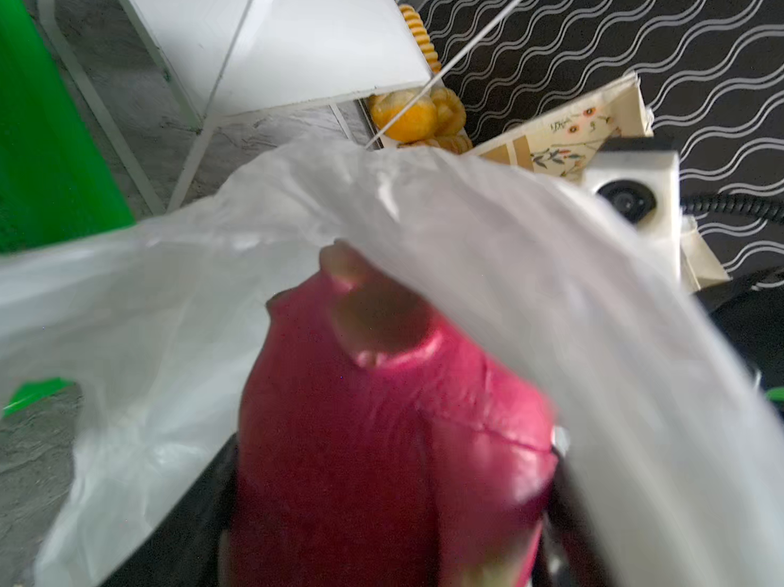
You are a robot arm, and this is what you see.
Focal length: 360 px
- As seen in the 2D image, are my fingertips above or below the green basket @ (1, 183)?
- Below.
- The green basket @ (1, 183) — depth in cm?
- 27.2cm.
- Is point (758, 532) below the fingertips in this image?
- Yes.
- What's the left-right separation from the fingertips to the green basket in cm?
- Left: 29.4cm.
